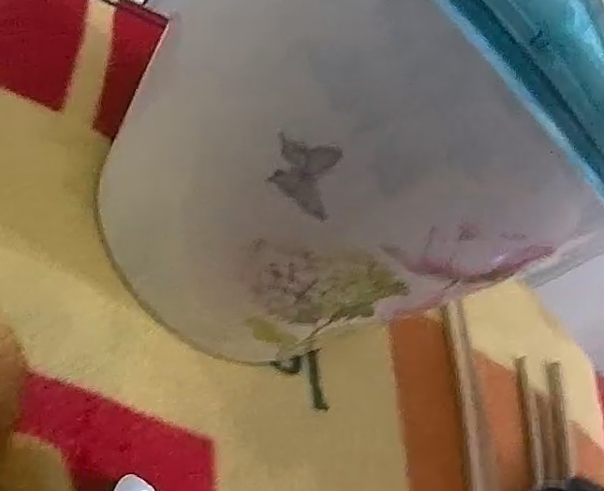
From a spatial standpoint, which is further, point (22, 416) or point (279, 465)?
point (279, 465)

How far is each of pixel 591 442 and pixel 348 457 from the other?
257mm

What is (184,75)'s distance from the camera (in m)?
0.116

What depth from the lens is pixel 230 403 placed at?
15.4cm

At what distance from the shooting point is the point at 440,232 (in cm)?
10.5

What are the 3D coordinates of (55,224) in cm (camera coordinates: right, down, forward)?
(-6.5, -0.7, 14.6)

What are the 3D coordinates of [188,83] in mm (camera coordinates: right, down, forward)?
(-22, -34, 116)

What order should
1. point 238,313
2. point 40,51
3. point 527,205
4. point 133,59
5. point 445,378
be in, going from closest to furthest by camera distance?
point 527,205
point 238,313
point 40,51
point 133,59
point 445,378

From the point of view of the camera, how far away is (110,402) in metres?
0.130

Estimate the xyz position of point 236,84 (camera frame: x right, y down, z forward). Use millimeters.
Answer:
(-11, -31, 107)

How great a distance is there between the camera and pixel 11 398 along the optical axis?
0.113 metres

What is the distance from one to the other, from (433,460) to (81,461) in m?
0.139

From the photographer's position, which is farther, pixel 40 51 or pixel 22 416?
pixel 40 51

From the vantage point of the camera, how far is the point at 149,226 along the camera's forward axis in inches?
5.43

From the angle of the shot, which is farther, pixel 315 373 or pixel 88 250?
pixel 315 373

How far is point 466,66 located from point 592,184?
2.9cm

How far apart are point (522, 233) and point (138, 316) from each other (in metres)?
0.099

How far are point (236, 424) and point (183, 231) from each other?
2.25 inches

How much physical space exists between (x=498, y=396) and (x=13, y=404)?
22.6cm

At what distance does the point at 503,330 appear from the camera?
0.303m

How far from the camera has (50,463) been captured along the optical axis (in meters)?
0.111

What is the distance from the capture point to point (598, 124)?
0.082 metres

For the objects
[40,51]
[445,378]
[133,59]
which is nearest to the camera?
[40,51]
